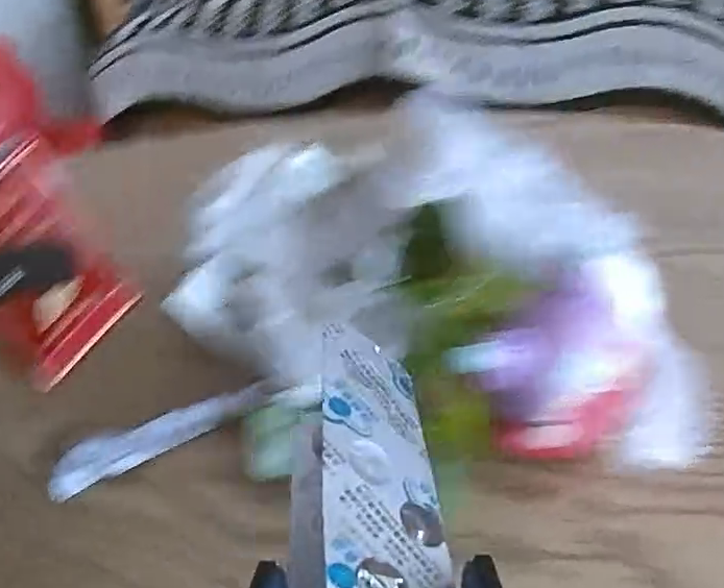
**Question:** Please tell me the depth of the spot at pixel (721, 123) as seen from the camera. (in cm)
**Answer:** around 83.9 cm

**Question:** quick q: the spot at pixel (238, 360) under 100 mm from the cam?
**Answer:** no

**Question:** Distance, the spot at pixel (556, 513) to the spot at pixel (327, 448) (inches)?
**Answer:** around 4.7 in

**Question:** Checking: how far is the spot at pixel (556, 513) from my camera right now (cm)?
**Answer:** around 21.6 cm

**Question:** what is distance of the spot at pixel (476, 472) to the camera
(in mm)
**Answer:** around 237 mm

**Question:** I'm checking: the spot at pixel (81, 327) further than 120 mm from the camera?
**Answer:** yes

